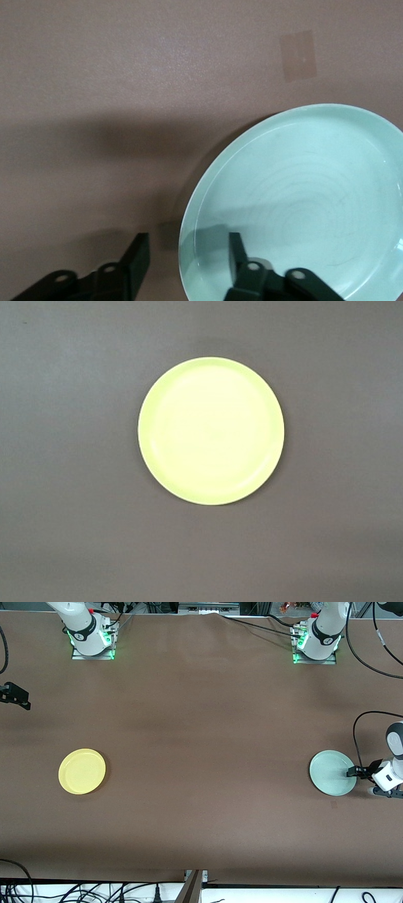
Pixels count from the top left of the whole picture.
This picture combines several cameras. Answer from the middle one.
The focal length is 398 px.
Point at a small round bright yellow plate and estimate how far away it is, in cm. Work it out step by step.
Location: (212, 430)
Opposite edges: (211, 357), (211, 505)
Size in the image = 505 − 357 = 148 px
Actual size ≈ 18.8 cm
Distance from the camera = focal length × actual size / size in the image = 398 × 18.8 / 148 = 50.6 cm
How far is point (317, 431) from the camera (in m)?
0.517
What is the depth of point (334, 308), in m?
0.492
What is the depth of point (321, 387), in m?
0.508
